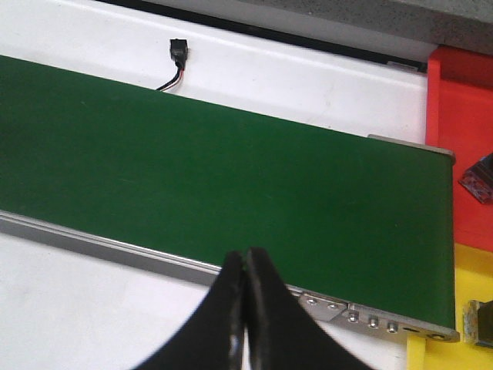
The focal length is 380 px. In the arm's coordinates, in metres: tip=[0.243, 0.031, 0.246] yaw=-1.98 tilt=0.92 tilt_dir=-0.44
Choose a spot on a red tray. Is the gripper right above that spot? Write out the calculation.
Red tray: at (460, 139)
Spot straight below the gripper: (246, 354)
Error right in the picture: about 0.245 m
Error up in the picture: about 0.225 m
Picture right, in the arm's axes = (cos(yaw), sin(yaw)) = (cos(-1.98), sin(-1.98)) = (-0.398, -0.917)
Picture up, in the arm's axes = (-sin(yaw), cos(yaw)) = (0.917, -0.398)
Move = error right * picture right + error up * picture up = 0.245 * (-0.398, -0.917) + 0.225 * (0.917, -0.398) = (0.109, -0.314) m
Target = tip + move = (0.243, 0.031) + (0.109, -0.314) = (0.352, -0.283) m
Distance to move = sqrt(0.109^2 + (-0.314)^2) = 0.332 m
Lined up (within 0.02 m)? 0.332 >= 0.02, so no
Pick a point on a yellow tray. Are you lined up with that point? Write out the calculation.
Yellow tray: at (467, 282)
Spot straight below the gripper: (246, 354)
Error right in the picture: about 0.205 m
Error up in the picture: about 0.066 m
Picture right, in the arm's axes = (cos(yaw), sin(yaw)) = (cos(-1.98), sin(-1.98)) = (-0.398, -0.917)
Picture up, in the arm's axes = (-sin(yaw), cos(yaw)) = (0.917, -0.398)
Move = error right * picture right + error up * picture up = 0.205 * (-0.398, -0.917) + 0.066 * (0.917, -0.398) = (-0.021, -0.214) m
Target = tip + move = (0.243, 0.031) + (-0.021, -0.214) = (0.222, -0.183) m
Distance to move = sqrt((-0.021)^2 + (-0.214)^2) = 0.215 m
Lined up (within 0.02 m)? 0.215 >= 0.02, so no
